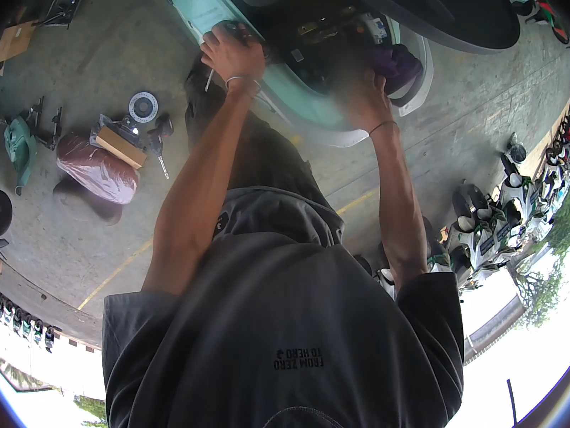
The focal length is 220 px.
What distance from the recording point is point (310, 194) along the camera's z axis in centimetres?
50.1

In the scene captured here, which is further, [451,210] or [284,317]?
[451,210]

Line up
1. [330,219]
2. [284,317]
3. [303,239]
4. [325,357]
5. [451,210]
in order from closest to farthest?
[325,357] → [284,317] → [303,239] → [330,219] → [451,210]

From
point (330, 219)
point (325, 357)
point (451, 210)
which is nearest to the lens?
point (325, 357)

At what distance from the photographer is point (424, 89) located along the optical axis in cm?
35.0

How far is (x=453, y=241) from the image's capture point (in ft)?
7.459

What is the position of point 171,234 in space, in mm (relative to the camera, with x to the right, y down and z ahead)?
(-126, 23, 221)

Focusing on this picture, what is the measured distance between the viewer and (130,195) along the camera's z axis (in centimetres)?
111.9

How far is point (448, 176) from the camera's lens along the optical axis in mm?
2040

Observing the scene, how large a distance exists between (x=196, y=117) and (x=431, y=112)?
67.33 inches

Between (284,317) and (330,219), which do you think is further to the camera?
(330,219)

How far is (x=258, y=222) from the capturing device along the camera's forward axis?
384 millimetres

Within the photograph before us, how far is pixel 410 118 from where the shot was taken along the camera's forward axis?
1.321 meters

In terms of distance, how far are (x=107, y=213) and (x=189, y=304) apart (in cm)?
164.8

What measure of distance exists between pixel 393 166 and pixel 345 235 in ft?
6.091

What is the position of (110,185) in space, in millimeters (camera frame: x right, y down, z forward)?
(-1044, -166, 998)

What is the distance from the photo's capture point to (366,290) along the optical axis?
249 mm

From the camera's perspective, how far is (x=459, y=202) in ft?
7.268

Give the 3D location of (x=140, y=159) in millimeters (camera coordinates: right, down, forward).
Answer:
(-823, -308, 1025)

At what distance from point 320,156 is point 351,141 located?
1.106m

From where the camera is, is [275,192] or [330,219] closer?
[275,192]

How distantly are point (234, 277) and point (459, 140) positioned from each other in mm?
2497

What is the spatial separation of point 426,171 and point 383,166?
2.027 meters
